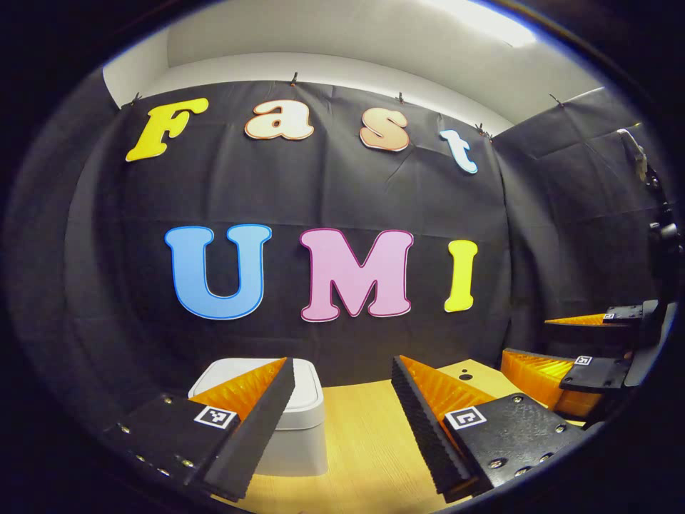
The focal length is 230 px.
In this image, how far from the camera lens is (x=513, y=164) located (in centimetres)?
77.0

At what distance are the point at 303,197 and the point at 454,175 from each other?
1.960 ft

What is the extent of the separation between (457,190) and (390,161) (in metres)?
0.296

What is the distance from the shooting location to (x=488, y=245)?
79.7 cm

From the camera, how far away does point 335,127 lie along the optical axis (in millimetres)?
715

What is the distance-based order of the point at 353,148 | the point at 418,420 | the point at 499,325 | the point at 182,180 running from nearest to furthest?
the point at 418,420 → the point at 182,180 → the point at 353,148 → the point at 499,325

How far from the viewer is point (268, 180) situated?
65.7 cm

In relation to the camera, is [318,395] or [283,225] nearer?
[318,395]

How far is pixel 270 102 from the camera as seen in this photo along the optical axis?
667 millimetres

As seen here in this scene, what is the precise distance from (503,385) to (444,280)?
53.3 cm

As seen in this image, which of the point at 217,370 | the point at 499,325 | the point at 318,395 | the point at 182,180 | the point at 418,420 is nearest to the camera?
the point at 418,420

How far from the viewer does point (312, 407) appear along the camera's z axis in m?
0.242

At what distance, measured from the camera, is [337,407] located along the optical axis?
585mm

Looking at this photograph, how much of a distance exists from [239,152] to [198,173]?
15.6 cm

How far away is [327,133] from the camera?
70.5 centimetres

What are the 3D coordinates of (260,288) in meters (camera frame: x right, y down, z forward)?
(-0.241, 0.105, 0.635)

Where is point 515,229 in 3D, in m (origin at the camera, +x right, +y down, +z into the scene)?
(0.764, -0.146, 0.791)

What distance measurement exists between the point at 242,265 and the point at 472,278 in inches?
32.24

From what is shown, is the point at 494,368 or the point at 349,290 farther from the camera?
the point at 494,368

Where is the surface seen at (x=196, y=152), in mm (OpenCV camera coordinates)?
(-502, -416, 591)

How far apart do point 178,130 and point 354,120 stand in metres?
0.692

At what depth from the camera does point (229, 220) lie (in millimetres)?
619

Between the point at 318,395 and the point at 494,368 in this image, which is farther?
the point at 494,368
